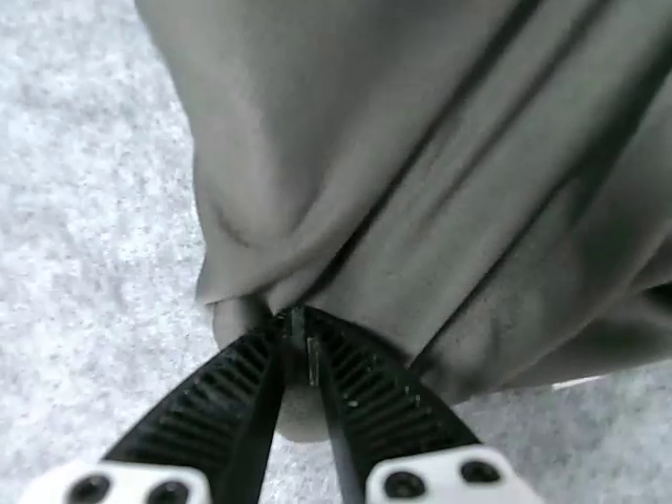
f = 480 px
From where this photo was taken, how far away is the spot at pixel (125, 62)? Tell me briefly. Close to 11.5 cm.
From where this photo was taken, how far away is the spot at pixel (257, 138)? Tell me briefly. Close to 11.2 cm.
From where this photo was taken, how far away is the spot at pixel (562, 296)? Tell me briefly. Close to 11.8 cm.
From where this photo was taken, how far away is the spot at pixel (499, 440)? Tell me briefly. Close to 14.5 cm.
